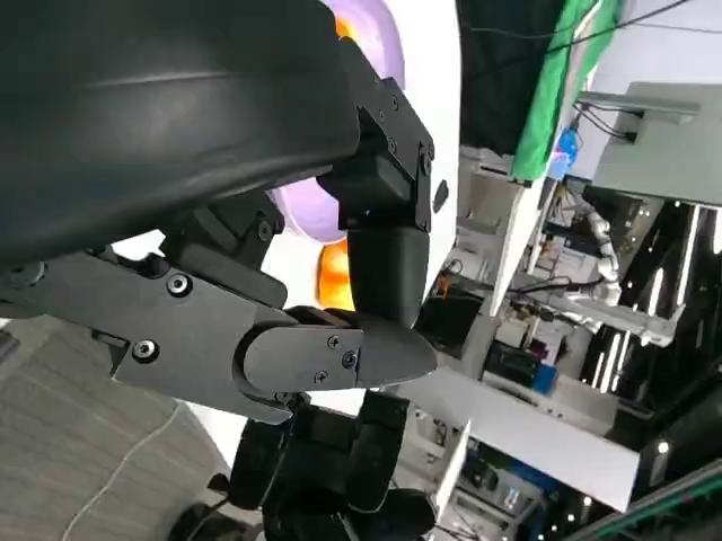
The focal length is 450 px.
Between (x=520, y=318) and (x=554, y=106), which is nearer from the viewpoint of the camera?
(x=554, y=106)

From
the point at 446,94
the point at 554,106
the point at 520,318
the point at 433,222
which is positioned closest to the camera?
the point at 446,94

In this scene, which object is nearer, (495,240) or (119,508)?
(119,508)

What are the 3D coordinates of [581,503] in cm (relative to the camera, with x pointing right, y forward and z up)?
(197.5, 404.6, -213.8)

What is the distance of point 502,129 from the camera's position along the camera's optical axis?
1.06 m

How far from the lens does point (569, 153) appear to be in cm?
150.9

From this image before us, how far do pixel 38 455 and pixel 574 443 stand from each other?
2680 millimetres

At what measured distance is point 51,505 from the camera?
1.08 metres

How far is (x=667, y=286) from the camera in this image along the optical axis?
4.20m

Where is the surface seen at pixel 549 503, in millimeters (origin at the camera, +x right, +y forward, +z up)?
(1727, 4152, -2191)

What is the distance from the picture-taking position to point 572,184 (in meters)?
2.83

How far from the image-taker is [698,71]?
2.09 m

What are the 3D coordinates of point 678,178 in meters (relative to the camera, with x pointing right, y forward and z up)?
(1.014, 1.430, 0.307)

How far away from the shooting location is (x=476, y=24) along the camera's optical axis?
0.88 metres

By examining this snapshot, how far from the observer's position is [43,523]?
108.1 cm

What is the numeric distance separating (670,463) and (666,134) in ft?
11.31

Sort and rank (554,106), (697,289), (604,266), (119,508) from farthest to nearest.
1. (697,289)
2. (604,266)
3. (119,508)
4. (554,106)

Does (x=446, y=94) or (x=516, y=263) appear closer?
(x=446, y=94)

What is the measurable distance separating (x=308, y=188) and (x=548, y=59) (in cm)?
73.6

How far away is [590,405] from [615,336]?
765 millimetres

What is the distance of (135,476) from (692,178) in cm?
196.3

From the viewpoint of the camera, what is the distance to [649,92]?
64.44 inches

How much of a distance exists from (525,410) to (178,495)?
2.11 metres
